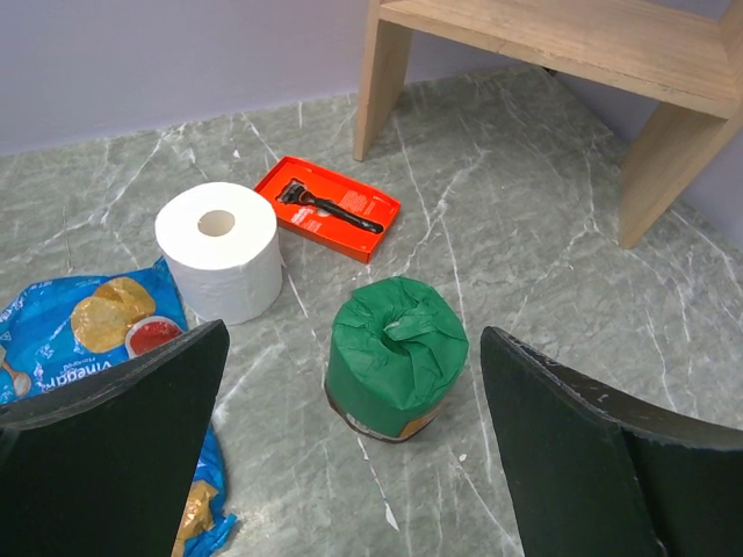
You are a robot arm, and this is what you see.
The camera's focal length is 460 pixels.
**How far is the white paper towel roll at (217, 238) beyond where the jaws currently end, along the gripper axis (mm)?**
Looks like 215 mm.

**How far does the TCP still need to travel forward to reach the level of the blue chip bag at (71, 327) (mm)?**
About 146 mm along the axis.

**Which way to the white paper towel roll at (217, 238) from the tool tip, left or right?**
Should be left.

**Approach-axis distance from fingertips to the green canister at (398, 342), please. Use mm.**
116 mm from the fingertips.

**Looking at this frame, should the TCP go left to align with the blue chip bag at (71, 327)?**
yes

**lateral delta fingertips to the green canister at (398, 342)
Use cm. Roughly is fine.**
3 cm right.

